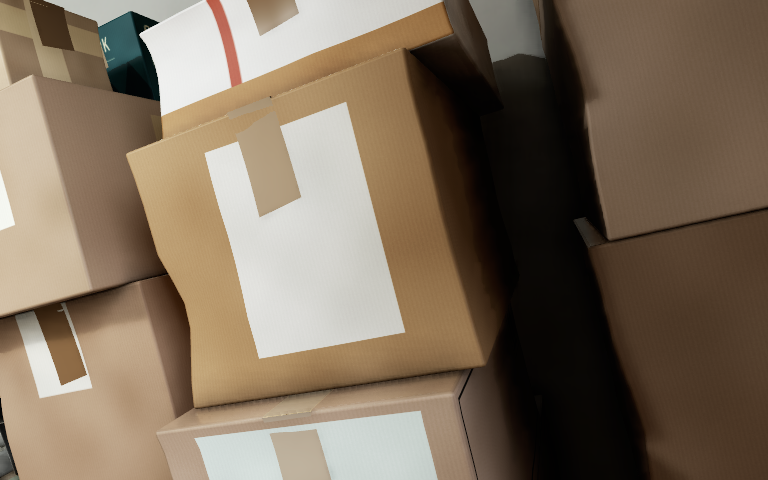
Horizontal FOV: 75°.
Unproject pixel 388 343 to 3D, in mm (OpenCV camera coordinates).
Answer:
(4, 91, 445)

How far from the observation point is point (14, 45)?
1.931 feet

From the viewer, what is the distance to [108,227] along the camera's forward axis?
0.576m

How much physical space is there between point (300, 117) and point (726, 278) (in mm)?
409

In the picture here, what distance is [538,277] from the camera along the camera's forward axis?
899 millimetres

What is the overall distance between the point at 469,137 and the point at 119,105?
1.466ft

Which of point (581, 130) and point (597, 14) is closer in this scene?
point (597, 14)

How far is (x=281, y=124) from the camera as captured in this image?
457mm

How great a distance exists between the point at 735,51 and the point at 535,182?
1.496ft

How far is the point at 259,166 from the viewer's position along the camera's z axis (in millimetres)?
469

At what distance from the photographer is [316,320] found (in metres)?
0.465

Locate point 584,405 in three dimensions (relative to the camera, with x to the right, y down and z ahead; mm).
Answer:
(358, 295, 897)

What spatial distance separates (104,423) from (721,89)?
0.752 metres

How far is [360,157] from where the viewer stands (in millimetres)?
435

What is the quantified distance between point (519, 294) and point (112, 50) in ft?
2.606

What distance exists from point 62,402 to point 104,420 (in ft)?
0.221

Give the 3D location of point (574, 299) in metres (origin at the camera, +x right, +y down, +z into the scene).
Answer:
(0.335, 0.105, 0.884)

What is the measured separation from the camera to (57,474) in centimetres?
64.9

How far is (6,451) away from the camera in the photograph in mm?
1009

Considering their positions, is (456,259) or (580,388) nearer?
(456,259)

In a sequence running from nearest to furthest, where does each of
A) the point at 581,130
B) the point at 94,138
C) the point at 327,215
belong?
the point at 327,215, the point at 581,130, the point at 94,138

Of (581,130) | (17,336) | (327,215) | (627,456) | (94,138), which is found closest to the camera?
(327,215)

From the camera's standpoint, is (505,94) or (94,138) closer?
(94,138)
